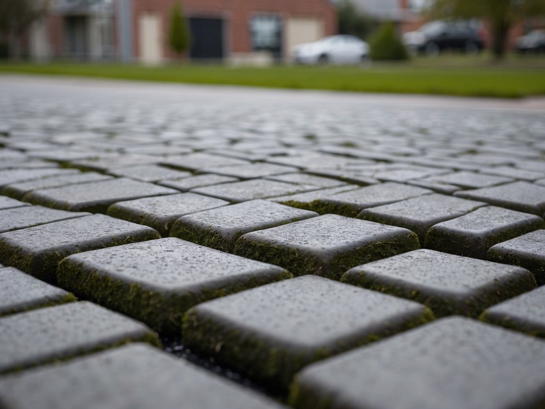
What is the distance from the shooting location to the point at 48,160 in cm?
339

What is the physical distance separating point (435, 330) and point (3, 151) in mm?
3191

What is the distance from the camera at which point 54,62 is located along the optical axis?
30007 millimetres

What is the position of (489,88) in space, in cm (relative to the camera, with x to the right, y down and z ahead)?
(356, -191, 1061)

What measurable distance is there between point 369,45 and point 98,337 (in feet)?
86.9

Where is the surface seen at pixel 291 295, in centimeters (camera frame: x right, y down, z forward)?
(4, 19, 134)

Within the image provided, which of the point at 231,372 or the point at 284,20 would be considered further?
the point at 284,20

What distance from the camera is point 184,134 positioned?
4817mm

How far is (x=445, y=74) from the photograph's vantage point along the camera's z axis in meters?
16.1

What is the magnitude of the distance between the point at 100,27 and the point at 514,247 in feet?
115

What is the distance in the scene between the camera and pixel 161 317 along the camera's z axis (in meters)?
1.28

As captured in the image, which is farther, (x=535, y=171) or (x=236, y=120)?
(x=236, y=120)

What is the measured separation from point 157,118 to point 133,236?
4622mm

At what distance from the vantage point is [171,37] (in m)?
28.1

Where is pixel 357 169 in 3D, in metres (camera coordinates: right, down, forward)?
(0.42, -0.17, 3.18)

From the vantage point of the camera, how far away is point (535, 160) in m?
3.61

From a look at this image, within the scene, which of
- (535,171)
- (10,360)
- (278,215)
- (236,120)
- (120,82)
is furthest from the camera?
(120,82)

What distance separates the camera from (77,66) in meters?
23.5

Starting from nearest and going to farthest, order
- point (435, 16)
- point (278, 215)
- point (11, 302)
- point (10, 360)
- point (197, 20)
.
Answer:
point (10, 360), point (11, 302), point (278, 215), point (435, 16), point (197, 20)

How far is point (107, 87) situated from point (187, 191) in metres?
10.8

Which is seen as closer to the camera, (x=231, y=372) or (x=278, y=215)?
(x=231, y=372)

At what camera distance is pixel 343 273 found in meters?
1.58

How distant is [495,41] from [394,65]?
609 centimetres
